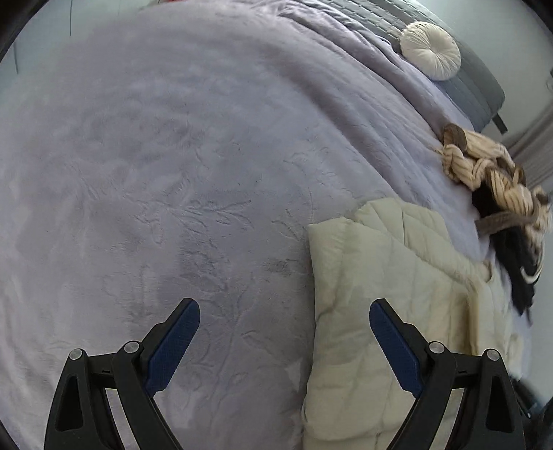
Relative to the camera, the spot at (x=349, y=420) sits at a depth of 4.0in.
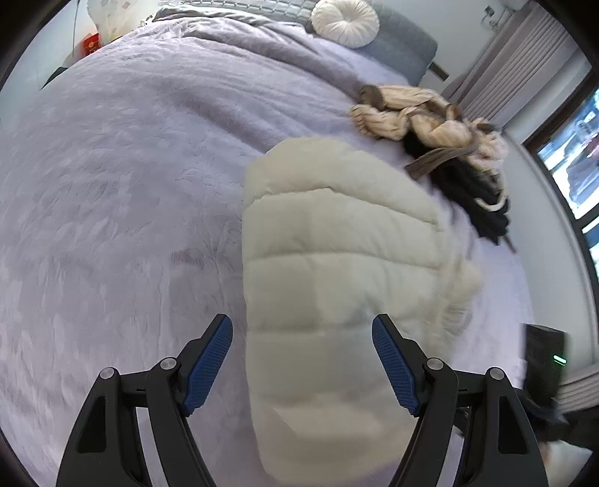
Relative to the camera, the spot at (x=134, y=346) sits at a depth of 5.8in.
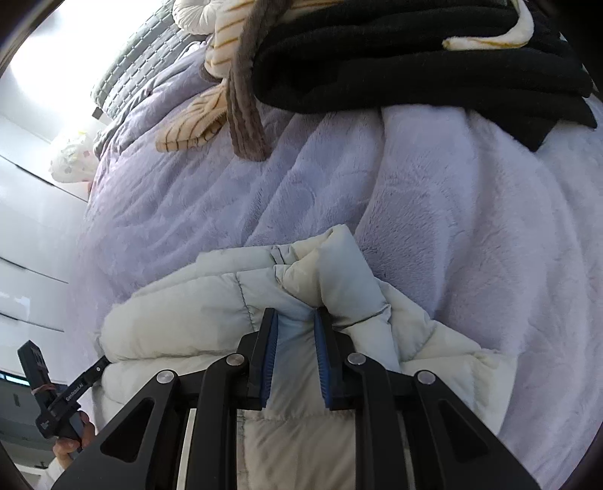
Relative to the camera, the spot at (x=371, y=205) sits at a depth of 5.0in.
